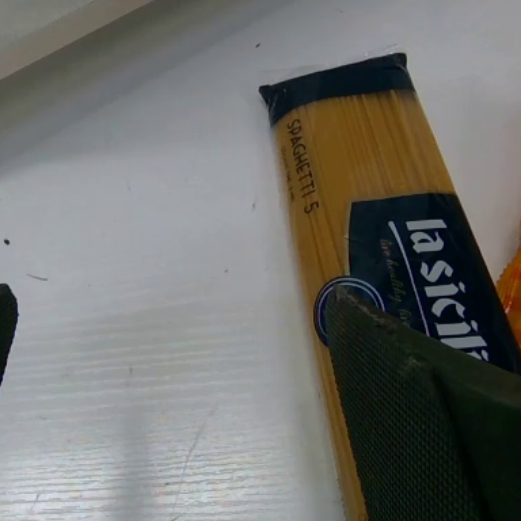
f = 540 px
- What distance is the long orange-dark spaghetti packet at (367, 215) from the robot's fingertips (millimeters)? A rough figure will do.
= 125
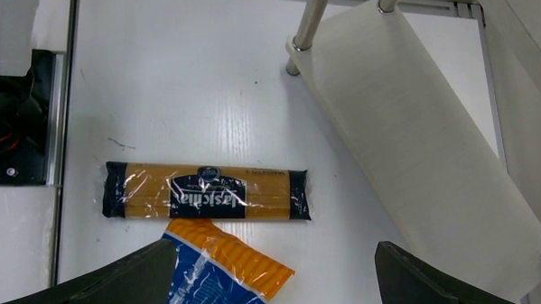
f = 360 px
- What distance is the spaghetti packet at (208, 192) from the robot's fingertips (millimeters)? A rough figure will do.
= 361
